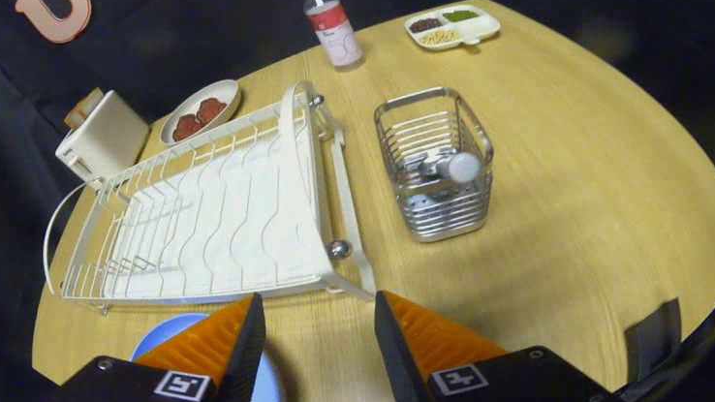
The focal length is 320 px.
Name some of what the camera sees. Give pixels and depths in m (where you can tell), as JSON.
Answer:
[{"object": "metal wire basket", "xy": [434, 162]}, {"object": "white wire dish rack", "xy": [212, 215]}, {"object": "light blue plate", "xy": [264, 399], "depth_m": 0.199}, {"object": "red label", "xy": [330, 21], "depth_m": 0.397}, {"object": "cream toaster", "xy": [103, 138], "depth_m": 0.465}]

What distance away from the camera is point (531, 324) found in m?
0.189

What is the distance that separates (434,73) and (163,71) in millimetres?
665

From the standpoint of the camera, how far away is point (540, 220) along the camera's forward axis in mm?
236

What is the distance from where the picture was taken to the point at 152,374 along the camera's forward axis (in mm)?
63

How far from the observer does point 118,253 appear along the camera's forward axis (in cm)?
37.8

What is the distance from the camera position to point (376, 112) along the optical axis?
23.5cm

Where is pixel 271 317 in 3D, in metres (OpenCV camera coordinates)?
(-0.073, 0.123, 0.264)

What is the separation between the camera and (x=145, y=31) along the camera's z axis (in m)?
0.521

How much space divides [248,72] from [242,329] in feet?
2.422

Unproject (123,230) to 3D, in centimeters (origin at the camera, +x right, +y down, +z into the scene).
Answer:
(-36.9, 6.5, 40.7)

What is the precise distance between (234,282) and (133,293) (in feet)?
0.563

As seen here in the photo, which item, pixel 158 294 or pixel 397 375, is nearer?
pixel 397 375

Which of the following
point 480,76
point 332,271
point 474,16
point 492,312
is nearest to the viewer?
point 332,271

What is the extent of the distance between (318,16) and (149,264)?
18.50 inches

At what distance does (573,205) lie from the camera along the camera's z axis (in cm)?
23.0

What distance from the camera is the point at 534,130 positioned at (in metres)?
0.291

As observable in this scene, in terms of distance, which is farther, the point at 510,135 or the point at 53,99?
the point at 53,99
